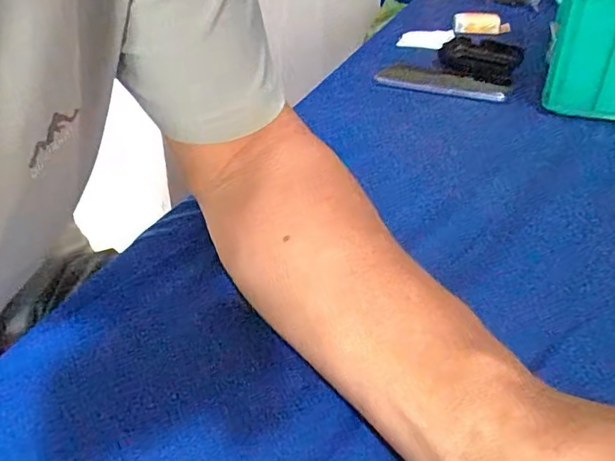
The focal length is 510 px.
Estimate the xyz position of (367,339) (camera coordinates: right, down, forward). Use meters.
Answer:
(0.024, 0.044, 0.207)

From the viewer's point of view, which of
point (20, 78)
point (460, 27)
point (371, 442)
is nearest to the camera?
point (20, 78)

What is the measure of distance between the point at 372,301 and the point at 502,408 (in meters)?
0.071

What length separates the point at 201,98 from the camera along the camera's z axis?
10.60 inches

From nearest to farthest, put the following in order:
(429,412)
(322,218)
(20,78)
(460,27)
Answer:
1. (429,412)
2. (20,78)
3. (322,218)
4. (460,27)

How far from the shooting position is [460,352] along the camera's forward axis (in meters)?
0.182

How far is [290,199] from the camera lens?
27.4 centimetres

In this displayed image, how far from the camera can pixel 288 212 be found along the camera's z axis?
0.269m

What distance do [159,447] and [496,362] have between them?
0.570 ft

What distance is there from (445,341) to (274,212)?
11.9cm

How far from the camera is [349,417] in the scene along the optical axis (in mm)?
231

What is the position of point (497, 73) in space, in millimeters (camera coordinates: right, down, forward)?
(259, -214, 711)

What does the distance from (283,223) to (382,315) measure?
0.259 ft

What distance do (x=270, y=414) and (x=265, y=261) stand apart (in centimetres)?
7.6

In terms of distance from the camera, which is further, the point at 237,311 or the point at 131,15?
the point at 237,311

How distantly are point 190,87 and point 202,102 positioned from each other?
0.010 m

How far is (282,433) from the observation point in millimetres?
246

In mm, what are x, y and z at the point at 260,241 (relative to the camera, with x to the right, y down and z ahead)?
(-25, 6, 269)

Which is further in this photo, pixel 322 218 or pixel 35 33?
pixel 322 218

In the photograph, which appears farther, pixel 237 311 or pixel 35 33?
pixel 237 311

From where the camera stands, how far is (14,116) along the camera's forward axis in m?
0.204

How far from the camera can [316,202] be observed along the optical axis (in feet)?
0.889

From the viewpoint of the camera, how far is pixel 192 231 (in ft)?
1.077
